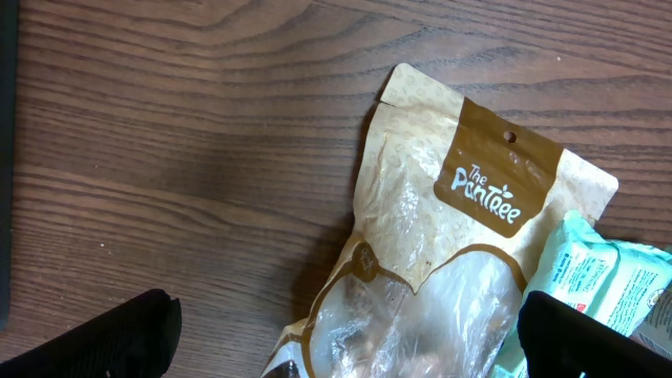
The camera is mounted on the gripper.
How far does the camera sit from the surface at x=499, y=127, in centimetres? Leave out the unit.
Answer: 19.4
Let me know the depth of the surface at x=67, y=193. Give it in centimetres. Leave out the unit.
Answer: 21.0
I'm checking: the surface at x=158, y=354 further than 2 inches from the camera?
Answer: Yes.
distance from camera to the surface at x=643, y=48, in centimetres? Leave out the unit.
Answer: 19.4
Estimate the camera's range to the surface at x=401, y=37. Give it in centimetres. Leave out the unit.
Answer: 19.3
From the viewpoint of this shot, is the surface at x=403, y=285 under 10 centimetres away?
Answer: No.
